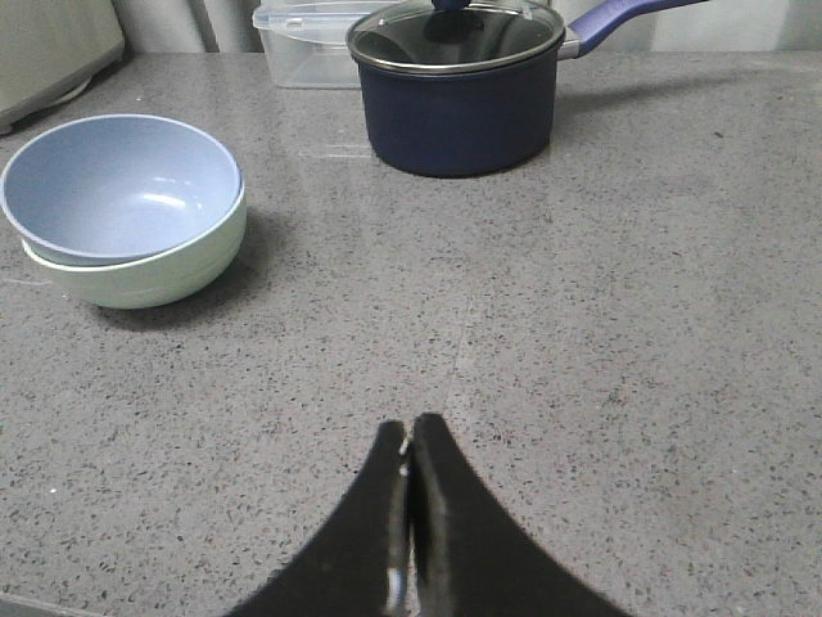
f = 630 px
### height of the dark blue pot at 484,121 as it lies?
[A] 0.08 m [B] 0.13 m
[A] 0.08 m

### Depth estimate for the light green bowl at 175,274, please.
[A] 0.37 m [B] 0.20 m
[A] 0.37 m

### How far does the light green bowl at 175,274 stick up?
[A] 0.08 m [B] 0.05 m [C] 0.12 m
[B] 0.05 m

